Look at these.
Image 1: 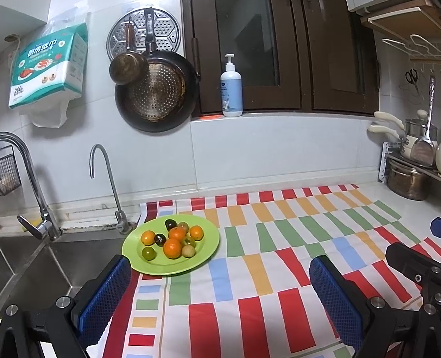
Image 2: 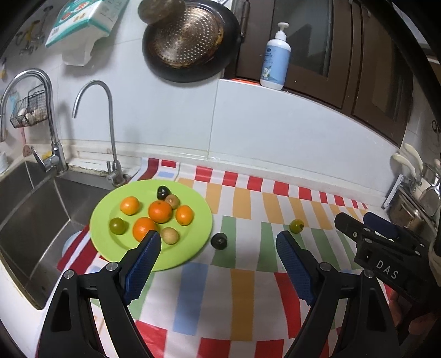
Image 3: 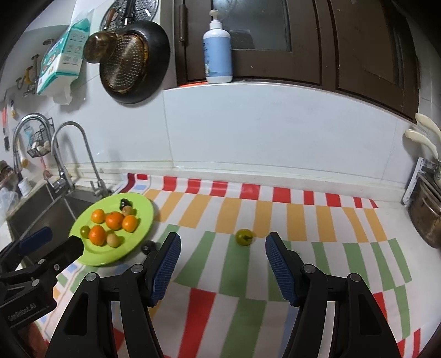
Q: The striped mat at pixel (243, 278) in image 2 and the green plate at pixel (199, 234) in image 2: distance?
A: 9.7 centimeters.
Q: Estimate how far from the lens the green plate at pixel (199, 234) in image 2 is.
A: 26.0 centimeters.
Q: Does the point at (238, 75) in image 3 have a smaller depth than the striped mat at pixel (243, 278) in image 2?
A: No.
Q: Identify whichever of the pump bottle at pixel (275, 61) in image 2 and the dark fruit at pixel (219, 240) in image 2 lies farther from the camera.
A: The pump bottle.
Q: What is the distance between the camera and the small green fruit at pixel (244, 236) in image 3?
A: 26.5 centimeters.
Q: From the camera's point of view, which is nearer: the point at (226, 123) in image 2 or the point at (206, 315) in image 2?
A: The point at (206, 315) in image 2.
